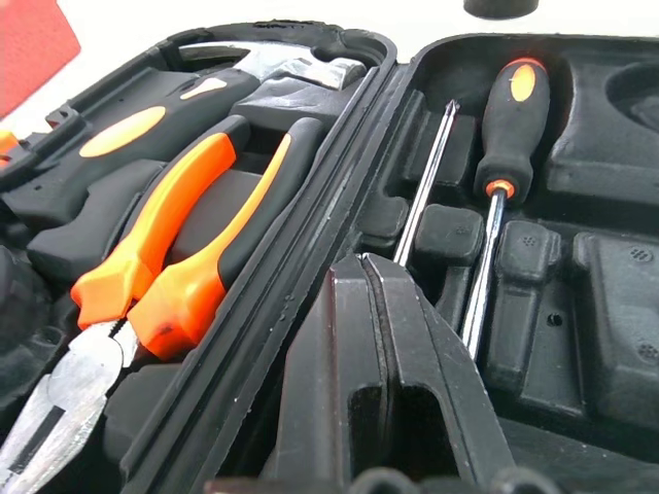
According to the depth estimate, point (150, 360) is 0.109m from the camera.
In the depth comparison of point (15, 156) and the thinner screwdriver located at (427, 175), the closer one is the thinner screwdriver located at (427, 175).
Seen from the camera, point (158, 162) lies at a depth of 0.159m.
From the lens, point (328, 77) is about 0.191m away.
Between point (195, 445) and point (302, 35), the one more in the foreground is point (195, 445).
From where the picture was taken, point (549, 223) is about 0.138m away.
